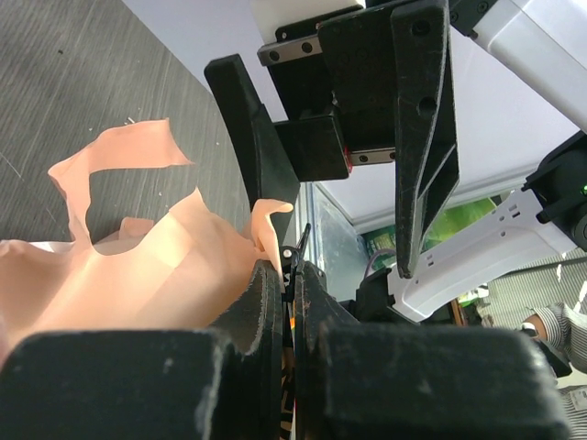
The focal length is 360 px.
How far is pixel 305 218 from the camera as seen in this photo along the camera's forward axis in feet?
2.080

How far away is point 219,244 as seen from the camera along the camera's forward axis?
0.503 feet

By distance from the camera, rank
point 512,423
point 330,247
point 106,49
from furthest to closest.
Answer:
1. point 330,247
2. point 106,49
3. point 512,423

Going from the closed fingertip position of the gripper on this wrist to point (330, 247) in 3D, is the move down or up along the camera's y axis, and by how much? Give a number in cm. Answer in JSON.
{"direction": "down", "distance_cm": 3.0}

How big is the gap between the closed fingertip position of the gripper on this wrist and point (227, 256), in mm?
25

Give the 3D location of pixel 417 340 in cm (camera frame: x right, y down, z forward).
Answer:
(1.2, 1.1, 3.4)

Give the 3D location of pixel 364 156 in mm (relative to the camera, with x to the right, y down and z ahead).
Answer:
(46, -43, 235)

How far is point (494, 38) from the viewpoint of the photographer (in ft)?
0.756

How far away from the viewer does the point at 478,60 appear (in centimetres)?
51.2

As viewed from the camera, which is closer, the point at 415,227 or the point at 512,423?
the point at 512,423

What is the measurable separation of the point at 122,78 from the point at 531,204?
0.416 m

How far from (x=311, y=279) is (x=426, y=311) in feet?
1.236

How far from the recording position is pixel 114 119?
318 millimetres

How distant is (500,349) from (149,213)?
327mm

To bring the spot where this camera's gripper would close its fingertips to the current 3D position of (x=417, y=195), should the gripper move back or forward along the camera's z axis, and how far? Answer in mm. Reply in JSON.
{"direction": "forward", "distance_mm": 19}

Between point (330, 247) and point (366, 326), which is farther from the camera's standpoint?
point (330, 247)

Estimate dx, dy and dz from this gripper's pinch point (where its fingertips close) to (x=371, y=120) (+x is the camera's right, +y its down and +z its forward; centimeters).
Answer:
(5.0, -7.9, 6.5)

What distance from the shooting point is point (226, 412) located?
0.043 meters

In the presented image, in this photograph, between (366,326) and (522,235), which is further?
(522,235)

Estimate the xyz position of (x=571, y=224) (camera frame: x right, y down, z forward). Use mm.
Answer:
(254, 2, 325)

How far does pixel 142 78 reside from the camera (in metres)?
0.367

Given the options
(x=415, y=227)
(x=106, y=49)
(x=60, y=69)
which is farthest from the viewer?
(x=106, y=49)

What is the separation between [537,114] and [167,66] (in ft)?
1.962

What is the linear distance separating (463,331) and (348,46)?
0.565 feet

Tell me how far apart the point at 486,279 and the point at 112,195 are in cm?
38.4

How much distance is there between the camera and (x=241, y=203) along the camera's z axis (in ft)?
1.523

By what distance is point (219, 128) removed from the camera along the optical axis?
1.539ft
